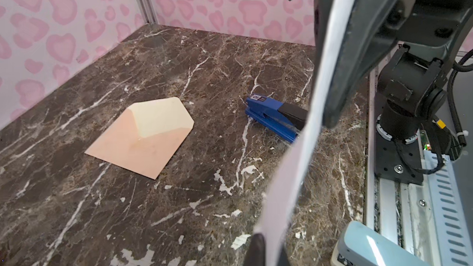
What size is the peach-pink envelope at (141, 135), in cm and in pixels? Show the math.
Real size ~ 16.7 cm
Opposite edges: (119, 166), (170, 97)
Apparent size = sqrt((170 - 119)**2 + (166 - 97)**2) = 86 px
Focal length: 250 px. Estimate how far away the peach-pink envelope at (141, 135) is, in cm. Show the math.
Depth = focal length * real size / apparent size = 250 * 16.7 / 86 = 48.5 cm
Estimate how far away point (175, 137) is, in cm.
48.1
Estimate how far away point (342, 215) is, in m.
0.36
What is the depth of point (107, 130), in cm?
50.1
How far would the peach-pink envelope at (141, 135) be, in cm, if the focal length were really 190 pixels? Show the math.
Depth = focal length * real size / apparent size = 190 * 16.7 / 86 = 36.9 cm
